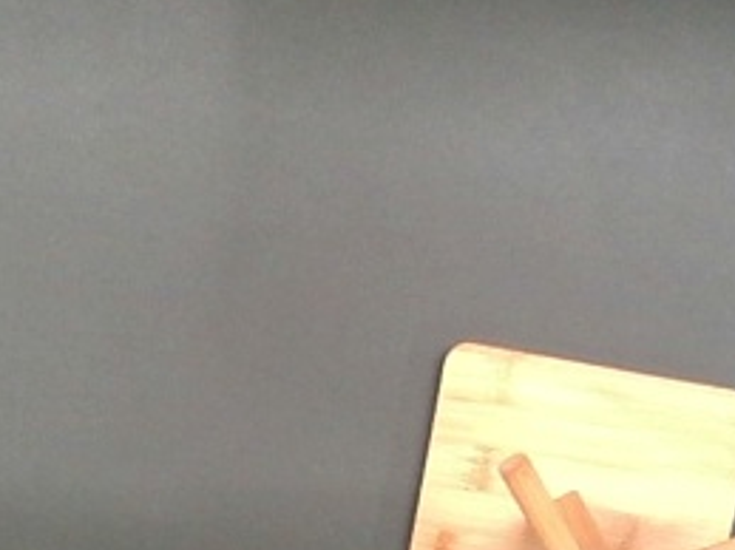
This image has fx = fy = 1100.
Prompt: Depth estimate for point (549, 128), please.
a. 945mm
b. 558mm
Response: b

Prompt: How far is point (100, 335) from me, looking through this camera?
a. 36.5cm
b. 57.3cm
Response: b

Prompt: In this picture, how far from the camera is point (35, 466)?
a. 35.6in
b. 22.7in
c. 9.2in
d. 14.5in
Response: b

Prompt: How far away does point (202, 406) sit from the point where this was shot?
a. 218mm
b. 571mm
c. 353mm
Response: b

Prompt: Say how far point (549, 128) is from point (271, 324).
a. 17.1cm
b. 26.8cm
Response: a

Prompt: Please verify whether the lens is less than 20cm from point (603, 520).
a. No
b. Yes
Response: a

